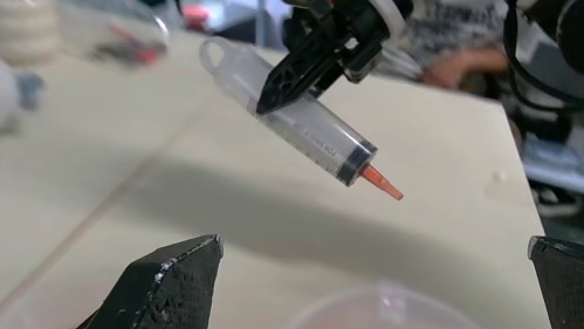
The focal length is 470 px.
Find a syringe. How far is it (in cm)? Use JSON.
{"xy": [306, 124], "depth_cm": 31.3}
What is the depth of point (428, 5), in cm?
31.6
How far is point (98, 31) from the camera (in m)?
0.59
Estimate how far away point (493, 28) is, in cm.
101.3
